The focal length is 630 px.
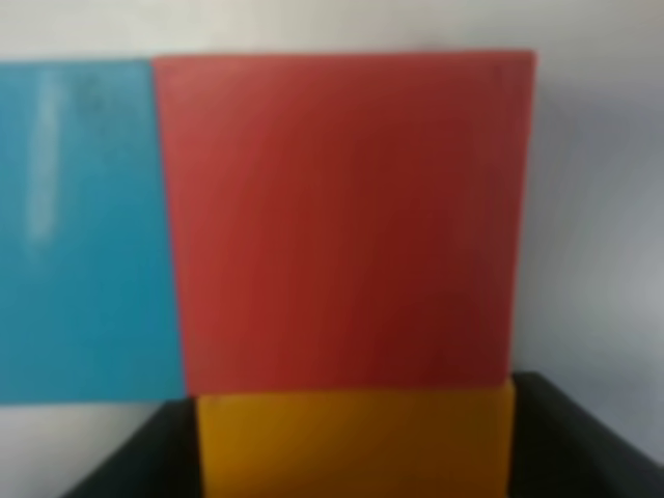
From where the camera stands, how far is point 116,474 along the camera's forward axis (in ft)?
0.31

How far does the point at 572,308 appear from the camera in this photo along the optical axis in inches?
4.90

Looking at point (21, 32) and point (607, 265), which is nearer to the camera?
point (21, 32)

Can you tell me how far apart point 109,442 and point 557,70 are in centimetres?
9.3

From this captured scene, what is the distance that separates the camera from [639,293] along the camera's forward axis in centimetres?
12.5

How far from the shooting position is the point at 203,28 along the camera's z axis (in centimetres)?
10.1

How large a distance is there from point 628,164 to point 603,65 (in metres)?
0.02

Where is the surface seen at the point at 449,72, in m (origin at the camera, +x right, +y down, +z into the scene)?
(0.014, -0.022, 0.079)

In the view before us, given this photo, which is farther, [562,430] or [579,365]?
[579,365]

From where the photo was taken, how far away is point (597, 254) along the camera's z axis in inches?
4.77

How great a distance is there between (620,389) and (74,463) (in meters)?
0.10

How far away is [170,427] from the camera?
0.356 feet

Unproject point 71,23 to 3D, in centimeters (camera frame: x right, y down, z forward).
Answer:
(-4.1, -3.6, 10.1)

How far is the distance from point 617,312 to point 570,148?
36 millimetres

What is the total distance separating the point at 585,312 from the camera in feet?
0.41

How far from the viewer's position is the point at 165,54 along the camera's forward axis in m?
0.10
